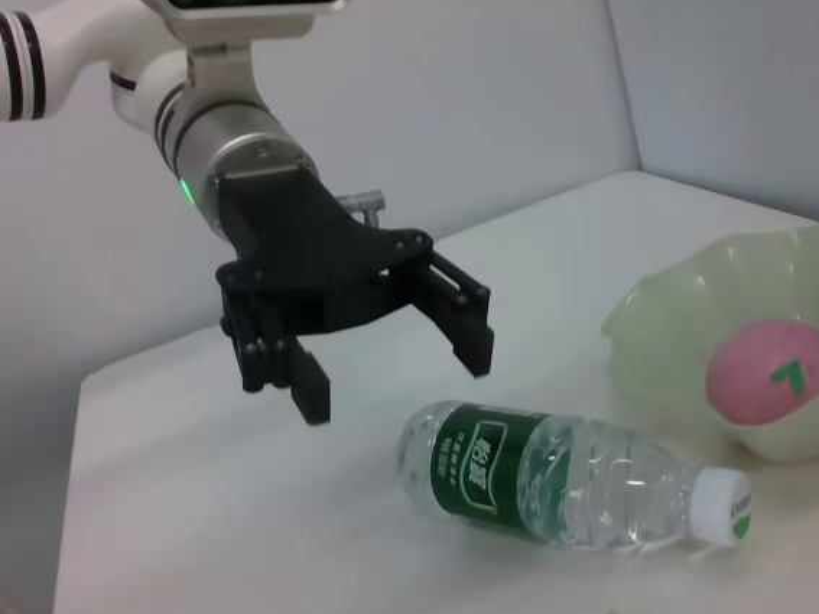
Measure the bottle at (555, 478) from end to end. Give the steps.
Real size ~ 17.7 cm
Opposite edges: (398, 452), (750, 511)
Size in the image = sqrt((750 - 398)**2 + (511 - 452)**2) = 357 px
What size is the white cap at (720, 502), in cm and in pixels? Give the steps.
Real size ~ 3.1 cm
Opposite edges: (720, 468), (720, 543)
Size in the image = 543 - 468 = 75 px
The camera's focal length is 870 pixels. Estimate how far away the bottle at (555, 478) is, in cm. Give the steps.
Depth = focal length * real size / size in the image = 870 * 17.7 / 357 = 43.1 cm
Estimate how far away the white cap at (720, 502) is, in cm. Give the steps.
Depth = focal length * real size / size in the image = 870 * 3.1 / 75 = 36.0 cm
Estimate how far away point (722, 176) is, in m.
0.826
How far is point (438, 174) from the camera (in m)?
0.906
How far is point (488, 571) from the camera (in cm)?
42.7
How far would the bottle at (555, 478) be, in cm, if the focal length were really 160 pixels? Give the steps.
Depth = focal length * real size / size in the image = 160 * 17.7 / 357 = 7.9 cm
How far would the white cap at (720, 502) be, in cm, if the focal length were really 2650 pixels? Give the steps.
Depth = focal length * real size / size in the image = 2650 * 3.1 / 75 = 109.5 cm
